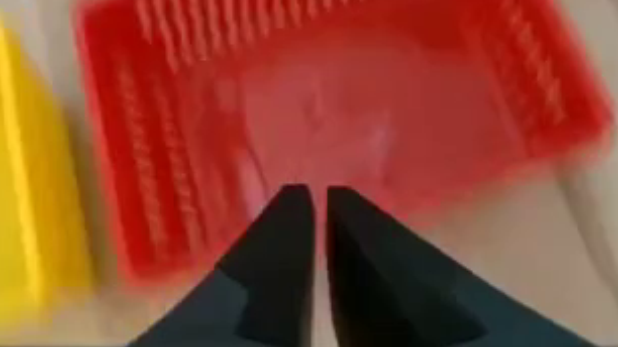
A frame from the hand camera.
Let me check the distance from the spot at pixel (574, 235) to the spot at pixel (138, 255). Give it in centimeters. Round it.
That's roughly 15 cm.
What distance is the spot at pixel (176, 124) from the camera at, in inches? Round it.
Somewhere near 10 in.
